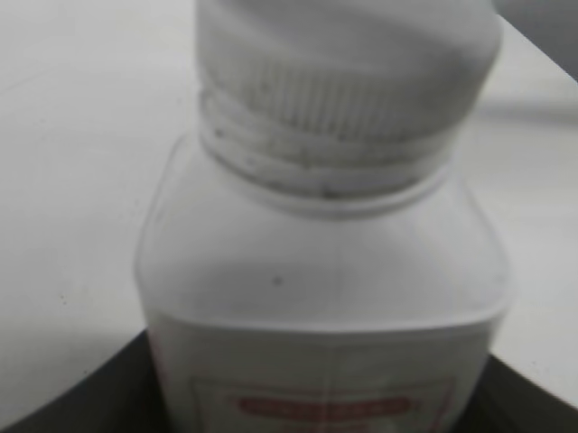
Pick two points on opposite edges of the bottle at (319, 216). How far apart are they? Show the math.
Physical size: about 16.9 cm
Edges: (149, 216), (481, 216)
Apparent size = 481 - 149 = 332 px
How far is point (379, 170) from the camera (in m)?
0.261
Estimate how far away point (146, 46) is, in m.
0.397
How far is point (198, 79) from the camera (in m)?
0.334
